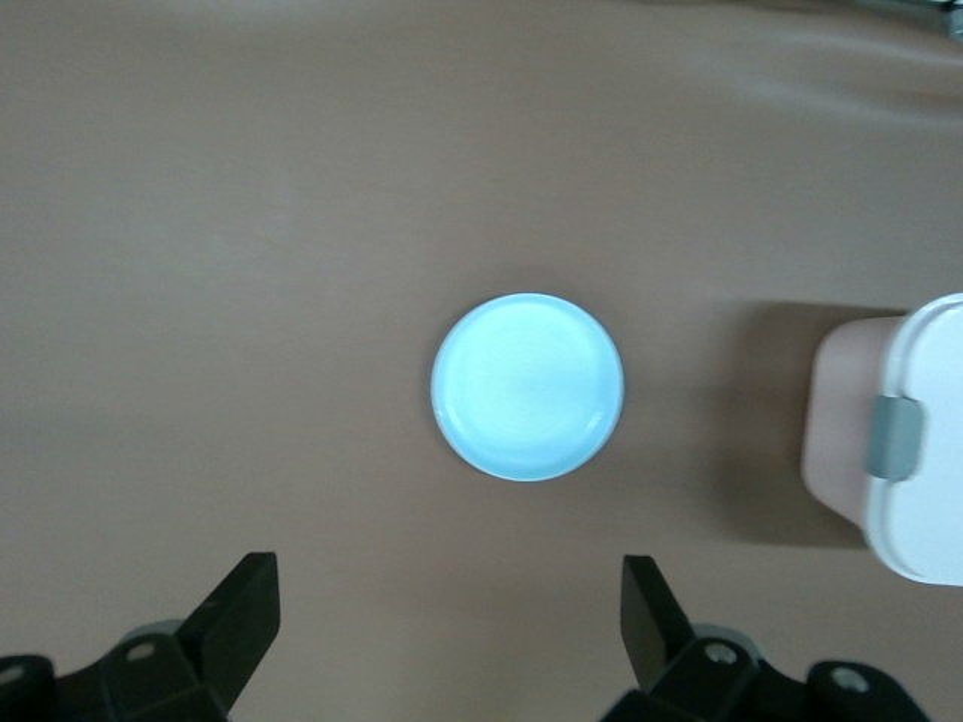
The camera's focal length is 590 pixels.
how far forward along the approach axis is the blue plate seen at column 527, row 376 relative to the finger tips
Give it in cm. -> 42.6 centimetres more.
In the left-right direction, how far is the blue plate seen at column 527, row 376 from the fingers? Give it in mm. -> 51 millimetres to the right, roughly.
